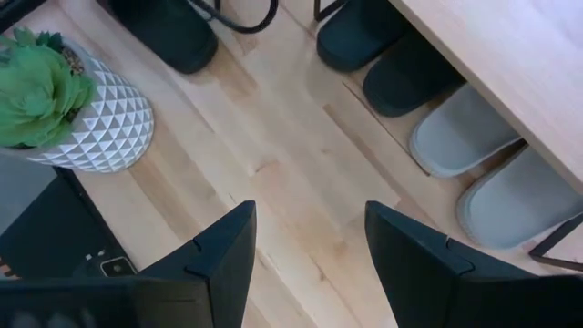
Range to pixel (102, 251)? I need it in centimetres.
37.7 cm.
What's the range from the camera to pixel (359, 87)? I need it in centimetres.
39.7 cm.
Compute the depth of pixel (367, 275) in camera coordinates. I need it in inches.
14.1 in.
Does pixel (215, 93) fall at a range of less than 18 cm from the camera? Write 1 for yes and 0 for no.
0
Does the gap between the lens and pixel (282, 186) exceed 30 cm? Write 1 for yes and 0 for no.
1
